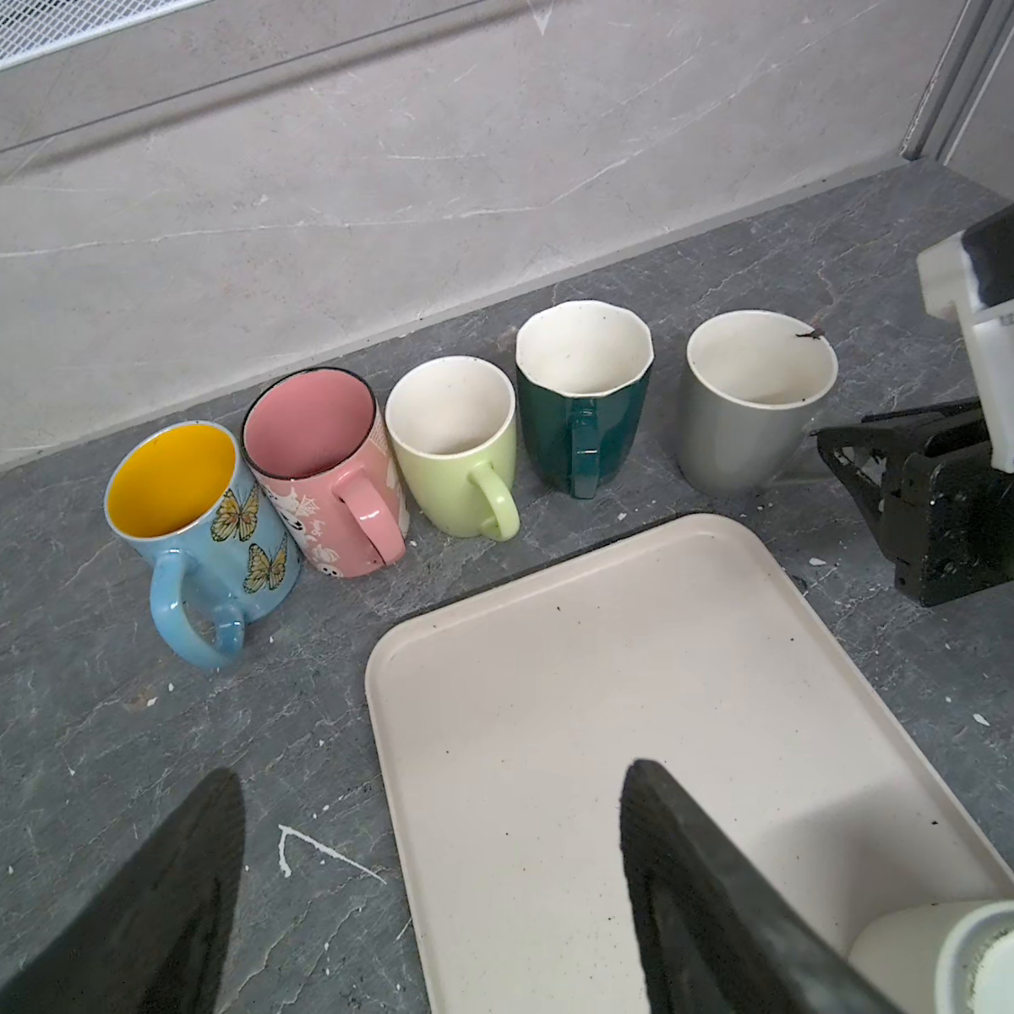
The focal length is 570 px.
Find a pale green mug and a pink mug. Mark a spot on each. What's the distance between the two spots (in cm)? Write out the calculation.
Pale green mug: at (452, 403), depth ≈ 39.6 cm
Pink mug: at (311, 431), depth ≈ 38.7 cm
Gap across the image ≈ 9.8 cm
Depth gap = 39.6 - 38.7 = 0.9 cm
Distance = √(gap across the image² + depth gap²) = √(9.8² + 0.9²) = 9.8 cm
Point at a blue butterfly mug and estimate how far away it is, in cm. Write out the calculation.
Position in the image: (204, 533)
Edge pixels: (142, 442), (248, 623)
Size in pixels = √((248 - 142)² + (623 - 442)²) = 210 px
True size ≈ 13.0 cm
Distance from the camera = focal length · true size / size in pixels = 570 · 13.0 / 210 = 35.3 cm
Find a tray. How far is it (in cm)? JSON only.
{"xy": [661, 649], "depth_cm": 34.8}
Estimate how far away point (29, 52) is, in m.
0.300
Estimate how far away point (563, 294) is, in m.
0.563
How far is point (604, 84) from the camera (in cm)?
50.3
